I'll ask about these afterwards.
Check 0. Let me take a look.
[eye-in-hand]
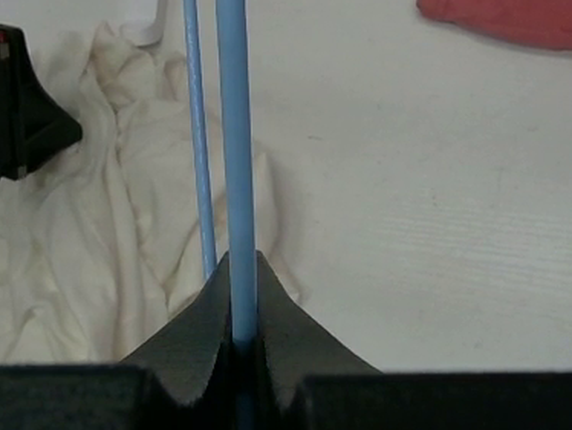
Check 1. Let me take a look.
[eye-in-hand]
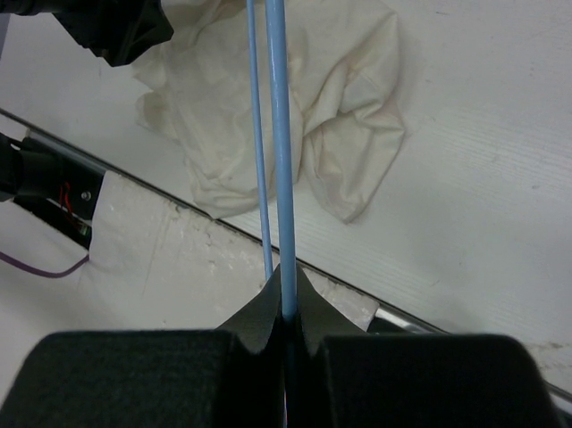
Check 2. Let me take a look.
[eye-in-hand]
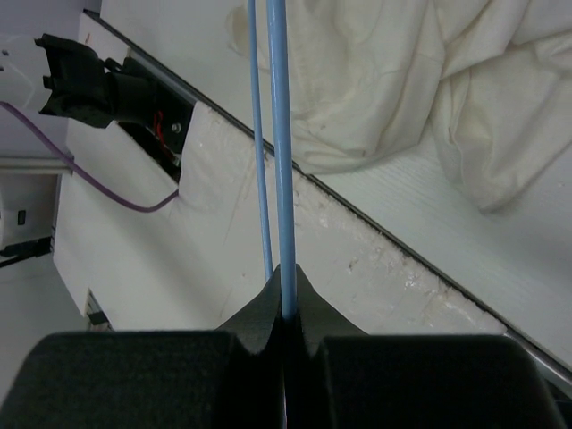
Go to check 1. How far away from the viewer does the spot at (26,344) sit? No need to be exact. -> Roughly 58 cm.
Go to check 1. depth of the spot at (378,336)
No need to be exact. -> It's 3 cm away.
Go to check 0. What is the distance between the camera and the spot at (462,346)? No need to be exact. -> About 40 cm from the camera.
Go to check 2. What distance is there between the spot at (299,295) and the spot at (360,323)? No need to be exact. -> ~24 cm
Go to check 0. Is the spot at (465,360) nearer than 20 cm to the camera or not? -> no
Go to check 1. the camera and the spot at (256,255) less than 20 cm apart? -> no
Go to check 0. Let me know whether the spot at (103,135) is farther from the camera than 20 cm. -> yes
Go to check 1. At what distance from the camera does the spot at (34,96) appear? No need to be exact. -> I'd say 58 cm.
